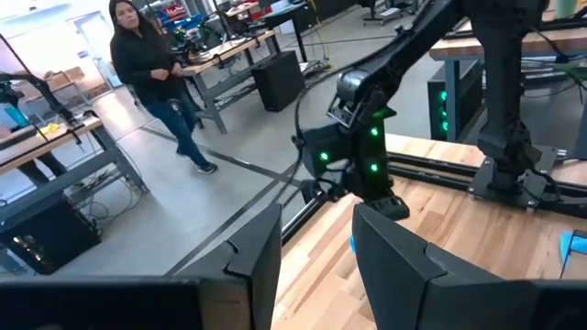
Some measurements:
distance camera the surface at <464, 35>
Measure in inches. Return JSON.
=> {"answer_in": 59.9}
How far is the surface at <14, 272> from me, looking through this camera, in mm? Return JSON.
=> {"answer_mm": 2307}
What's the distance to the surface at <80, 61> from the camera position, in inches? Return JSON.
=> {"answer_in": 198.4}
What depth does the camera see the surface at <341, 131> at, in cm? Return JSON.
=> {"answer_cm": 42.8}
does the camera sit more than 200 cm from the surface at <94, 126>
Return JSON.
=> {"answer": true}
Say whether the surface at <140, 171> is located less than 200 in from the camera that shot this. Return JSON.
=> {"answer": true}
